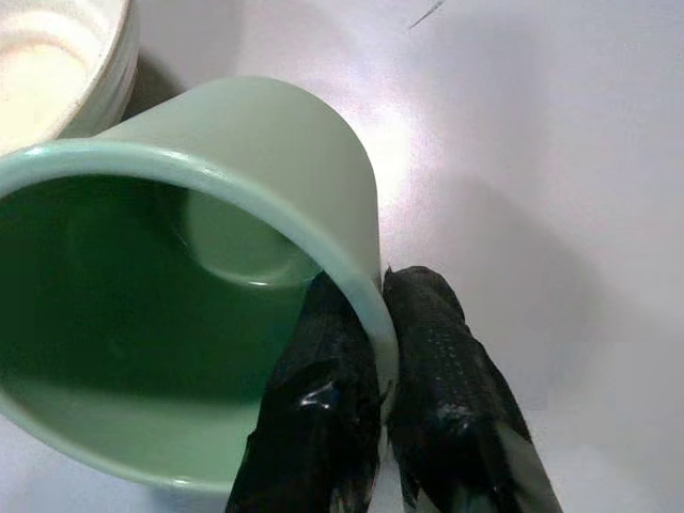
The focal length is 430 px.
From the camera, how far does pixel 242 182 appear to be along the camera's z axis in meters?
0.06

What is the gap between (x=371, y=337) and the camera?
0.228 ft

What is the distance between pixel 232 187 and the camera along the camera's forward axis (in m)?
0.06
